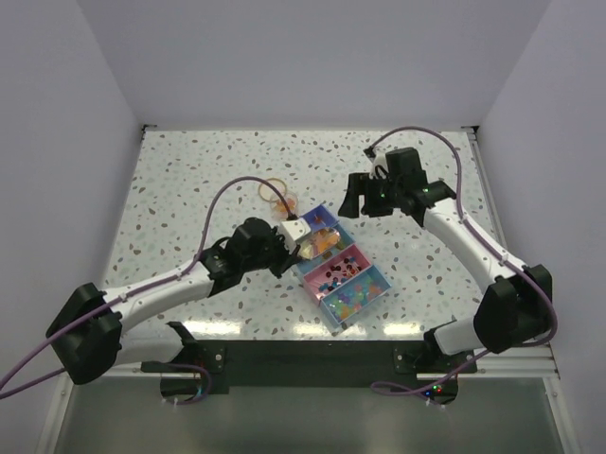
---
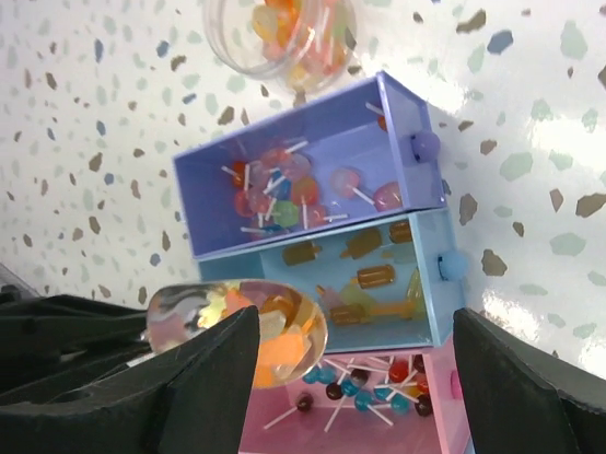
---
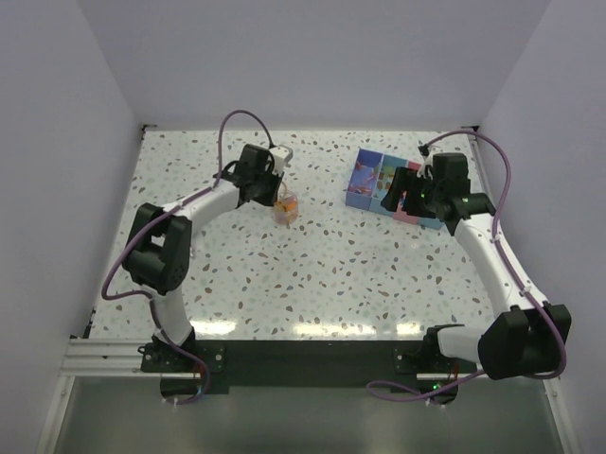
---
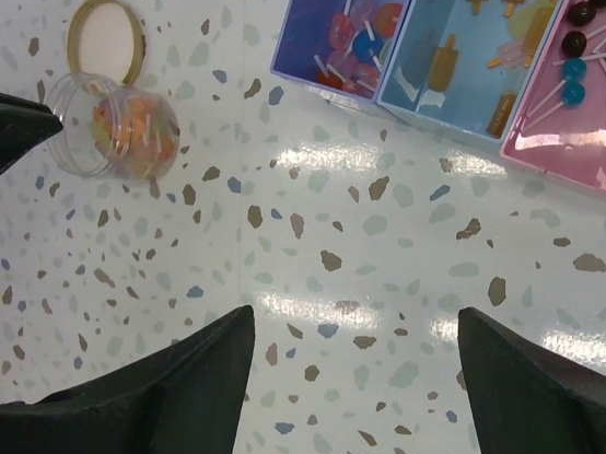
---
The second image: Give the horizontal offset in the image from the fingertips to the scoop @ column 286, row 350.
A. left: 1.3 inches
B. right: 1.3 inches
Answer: A.
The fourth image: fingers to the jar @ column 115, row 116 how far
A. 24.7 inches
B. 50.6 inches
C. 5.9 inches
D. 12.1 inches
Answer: D.
